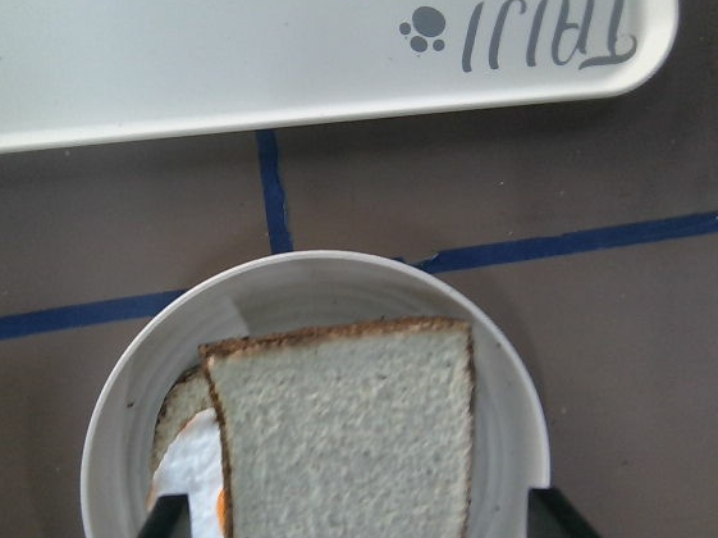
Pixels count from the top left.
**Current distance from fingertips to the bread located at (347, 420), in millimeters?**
The bread located at (347, 420) is 73 mm away.

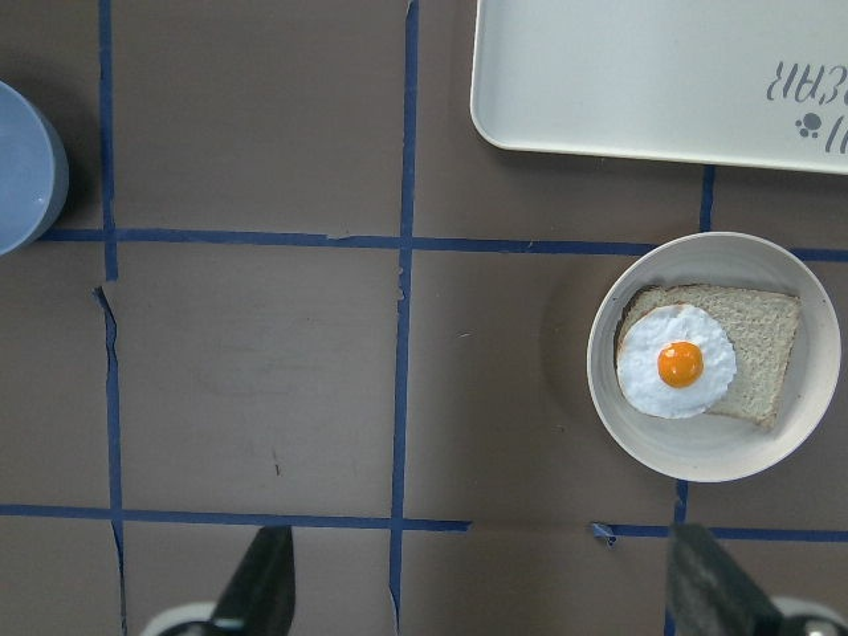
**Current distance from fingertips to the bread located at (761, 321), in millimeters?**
The bread located at (761, 321) is 413 mm away.

